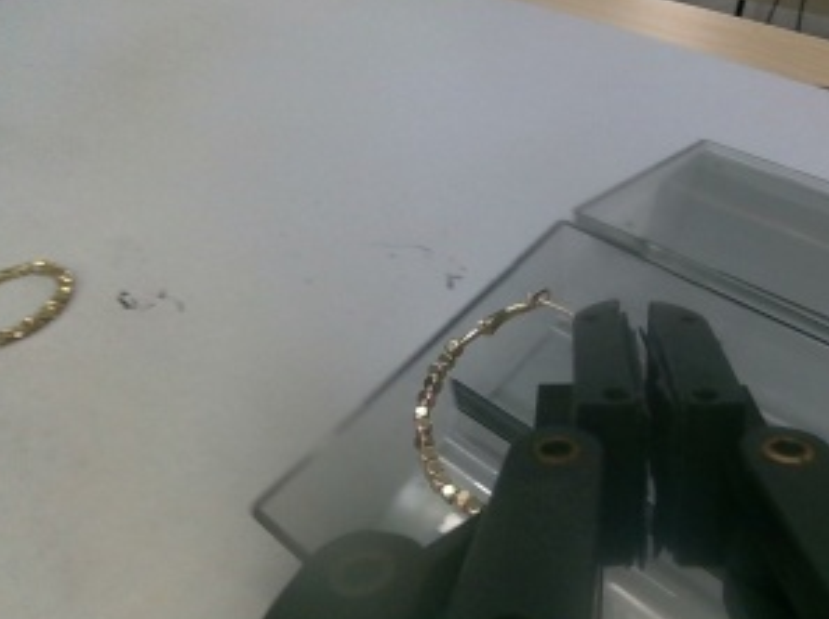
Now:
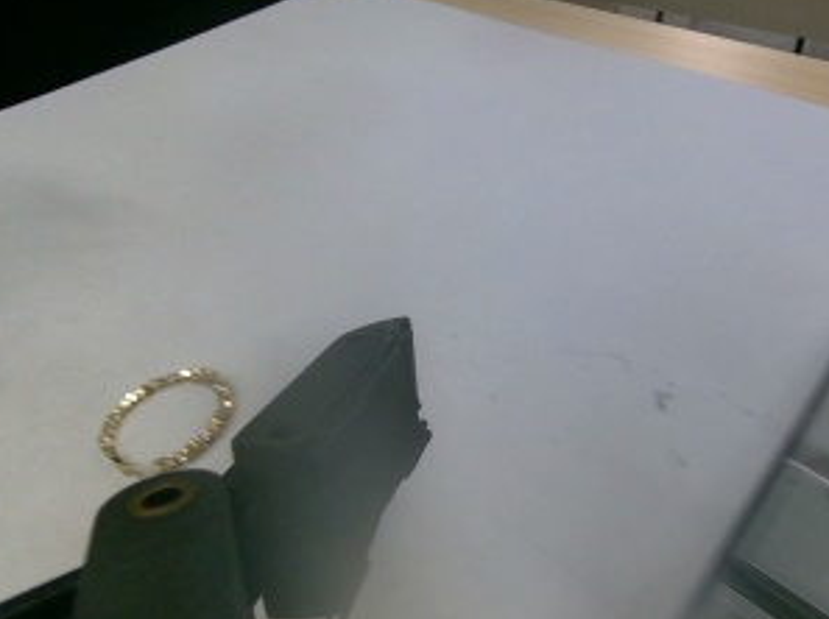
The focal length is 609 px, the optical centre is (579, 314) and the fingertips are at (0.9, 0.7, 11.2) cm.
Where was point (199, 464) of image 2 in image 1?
[34, 337]
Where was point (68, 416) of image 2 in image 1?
out of view
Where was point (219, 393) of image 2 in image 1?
[61, 282]
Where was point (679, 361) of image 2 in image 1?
[475, 249]
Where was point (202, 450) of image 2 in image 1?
[38, 326]
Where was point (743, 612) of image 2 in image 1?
[476, 433]
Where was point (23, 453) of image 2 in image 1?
out of view
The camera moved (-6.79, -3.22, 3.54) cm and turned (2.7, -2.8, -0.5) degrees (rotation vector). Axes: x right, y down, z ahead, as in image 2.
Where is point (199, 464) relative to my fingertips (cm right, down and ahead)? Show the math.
In image 1: (34, 337)
Lens distortion: small
Without the rotation = (34, 337) rotated by (-2.7, 2.8, 0.5) degrees = (84, 360)
Shift in x = 84 − 199 = -115 px
Pixels from centre = 84 − 579 = -495 px
Depth = (focal length × move right − pixels from centre × move ahead) ÷ shift = (609 × (-6.79) − (-495) × 3.54) ÷ (-115) = (-4135.11 − (-1752.3)) ÷ (-115) = -2382.81 ÷ (-115) = 20.7 cm
Right of the camera = (x − centre x) × depth ÷ focal length = (199 − 579) × 20.7 ÷ 609 = -12.9 cm
Down from the camera = (y − centre y) × depth ÷ focal length = (464 − 314) × 20.7 ÷ 609 = 5.1 cm
Offset = (right, down, depth) − fingertips = (-12.9, 5.1, 20.7) − (0.9, 0.7, 11.2) = (-13.8, 4.4, 9.5) cm
Between the fingers? no
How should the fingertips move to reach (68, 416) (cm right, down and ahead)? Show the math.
In image 1: out of view, so can't triangulate
Estimated depth ≈ 22.0 cm
Right of the camera ≈ -18.7 cm
Down from the camera ≈ 3.8 cm
Offset = (right, down, depth) − fingertips = (-18.7, 3.8, 22.0) − (0.9, 0.7, 11.2) = (-19.6, 3.1, 10.8) cm
Between the fingers? no
